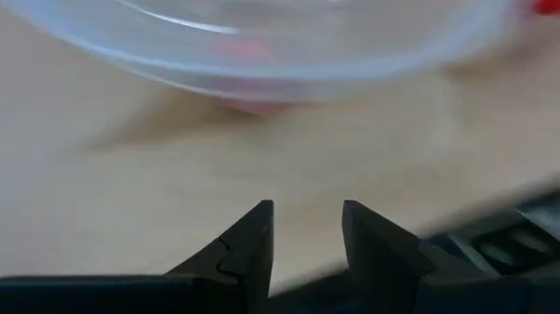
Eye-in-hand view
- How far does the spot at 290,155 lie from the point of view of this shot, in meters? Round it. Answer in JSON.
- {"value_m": 0.16}
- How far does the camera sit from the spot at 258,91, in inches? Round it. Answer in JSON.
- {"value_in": 6}
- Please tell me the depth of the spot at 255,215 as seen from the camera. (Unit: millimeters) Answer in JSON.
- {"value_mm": 90}
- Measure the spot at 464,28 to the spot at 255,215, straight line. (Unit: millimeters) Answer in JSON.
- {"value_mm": 136}
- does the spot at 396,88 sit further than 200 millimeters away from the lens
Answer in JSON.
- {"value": false}
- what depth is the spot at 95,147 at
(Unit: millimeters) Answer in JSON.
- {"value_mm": 144}
